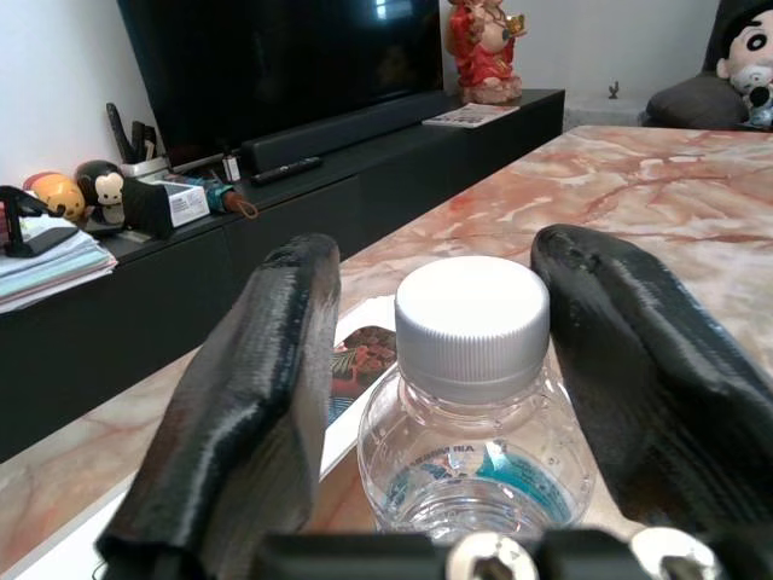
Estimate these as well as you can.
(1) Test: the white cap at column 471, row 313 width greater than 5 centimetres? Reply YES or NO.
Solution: NO.
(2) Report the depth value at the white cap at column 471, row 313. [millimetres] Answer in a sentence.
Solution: Relative to the camera, the white cap at column 471, row 313 sits at a depth of 80 millimetres.
